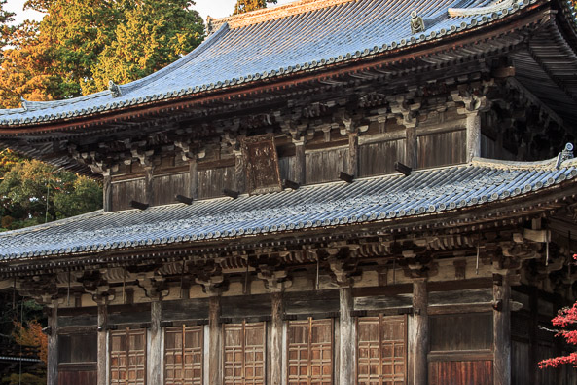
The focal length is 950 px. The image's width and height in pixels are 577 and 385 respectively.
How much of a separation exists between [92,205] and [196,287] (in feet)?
60.8

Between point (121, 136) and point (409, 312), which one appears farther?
point (121, 136)

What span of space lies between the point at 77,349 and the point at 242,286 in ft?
18.8

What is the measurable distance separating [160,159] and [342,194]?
658cm

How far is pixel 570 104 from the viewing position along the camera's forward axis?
23.9 meters

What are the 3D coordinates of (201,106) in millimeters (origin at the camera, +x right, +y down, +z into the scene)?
(-2167, -2142, 23718)

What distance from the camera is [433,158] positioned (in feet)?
72.2

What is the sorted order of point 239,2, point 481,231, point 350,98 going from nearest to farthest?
point 481,231 → point 350,98 → point 239,2

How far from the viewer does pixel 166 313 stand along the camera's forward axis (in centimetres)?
2419

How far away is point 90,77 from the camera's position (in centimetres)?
5656

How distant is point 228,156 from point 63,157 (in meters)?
5.94

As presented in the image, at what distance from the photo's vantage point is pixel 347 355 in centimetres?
2124

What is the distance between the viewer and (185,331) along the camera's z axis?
23.8 metres

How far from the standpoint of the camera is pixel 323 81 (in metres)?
21.8

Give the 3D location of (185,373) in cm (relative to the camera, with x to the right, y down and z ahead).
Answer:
(-254, 445, 2358)

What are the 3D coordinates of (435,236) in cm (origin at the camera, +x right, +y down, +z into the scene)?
(298, 88, 1957)

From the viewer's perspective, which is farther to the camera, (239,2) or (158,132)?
(239,2)

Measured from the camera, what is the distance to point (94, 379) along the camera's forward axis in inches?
993

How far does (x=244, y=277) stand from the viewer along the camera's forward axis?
2298 centimetres

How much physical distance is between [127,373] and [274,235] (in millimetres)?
6948

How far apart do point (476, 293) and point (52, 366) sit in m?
12.3

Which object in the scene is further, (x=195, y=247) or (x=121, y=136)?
(x=121, y=136)

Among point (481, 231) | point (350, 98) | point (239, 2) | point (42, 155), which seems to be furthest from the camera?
point (239, 2)
